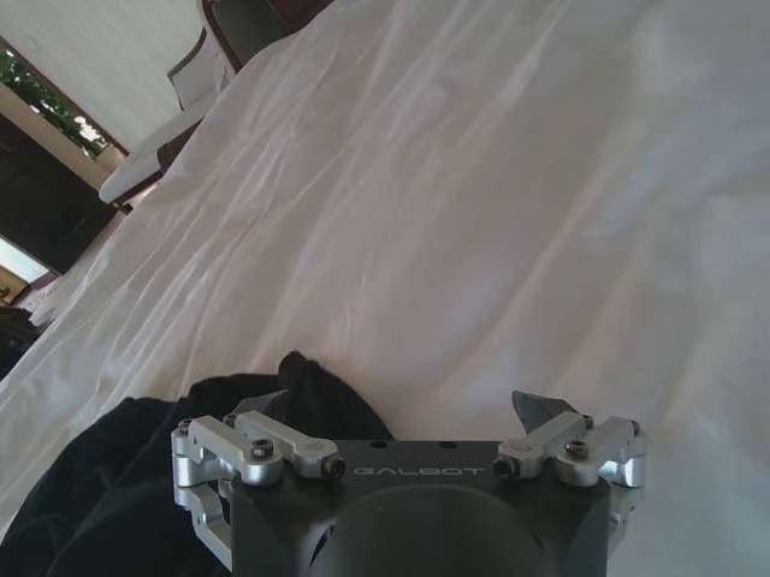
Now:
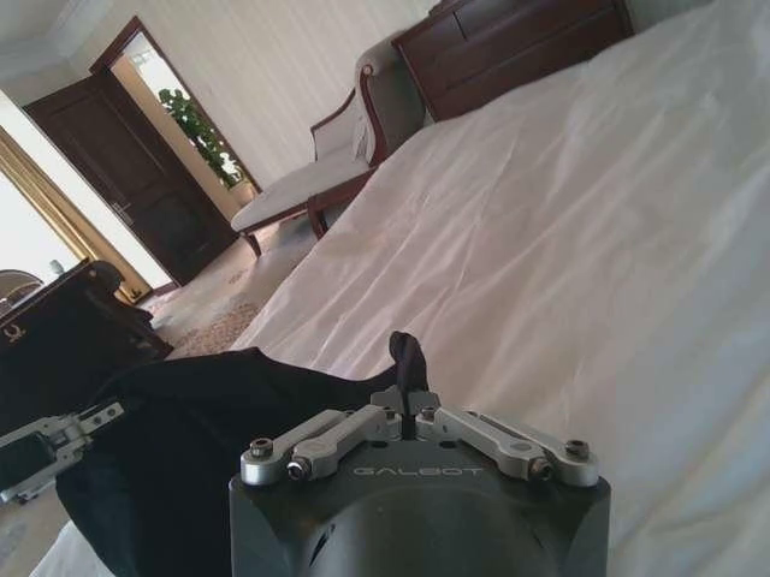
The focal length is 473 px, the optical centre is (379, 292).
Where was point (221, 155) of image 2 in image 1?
[77, 120]
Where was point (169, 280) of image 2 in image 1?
[45, 270]
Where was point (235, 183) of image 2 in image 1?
[100, 150]
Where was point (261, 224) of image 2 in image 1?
[134, 190]
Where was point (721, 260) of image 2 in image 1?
[513, 121]
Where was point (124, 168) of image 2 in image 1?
out of view
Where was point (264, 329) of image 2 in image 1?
[79, 303]
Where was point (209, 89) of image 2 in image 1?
[34, 40]
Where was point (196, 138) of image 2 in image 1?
[40, 104]
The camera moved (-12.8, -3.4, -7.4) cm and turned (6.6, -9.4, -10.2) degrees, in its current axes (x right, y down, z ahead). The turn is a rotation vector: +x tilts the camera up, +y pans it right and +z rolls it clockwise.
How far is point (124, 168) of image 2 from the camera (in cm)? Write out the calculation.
Same point in image 1: out of view, so can't triangulate
Depth ≈ 443.3 cm
